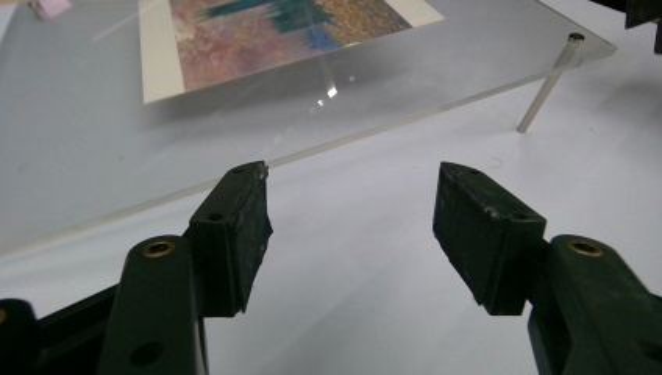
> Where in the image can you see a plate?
<96, 149>
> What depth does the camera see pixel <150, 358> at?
0.048 m
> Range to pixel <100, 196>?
0.166 m
